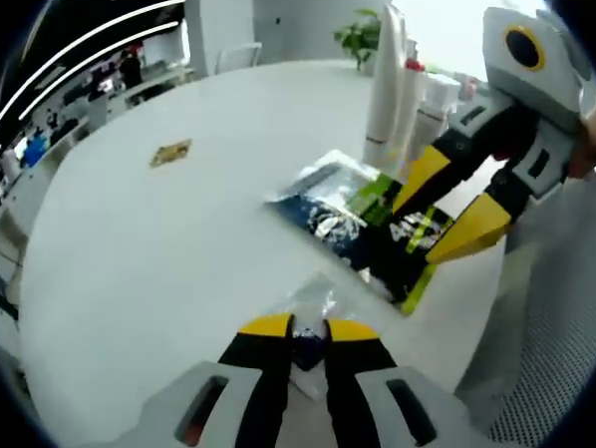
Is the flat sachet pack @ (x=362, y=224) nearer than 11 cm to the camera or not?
no
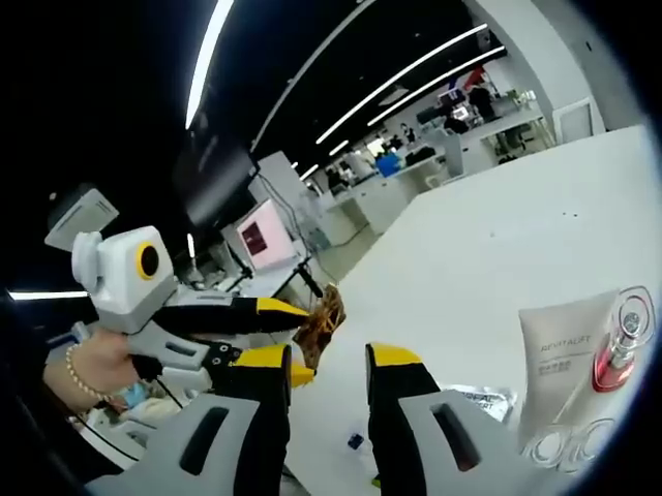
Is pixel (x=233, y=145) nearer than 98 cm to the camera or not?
yes
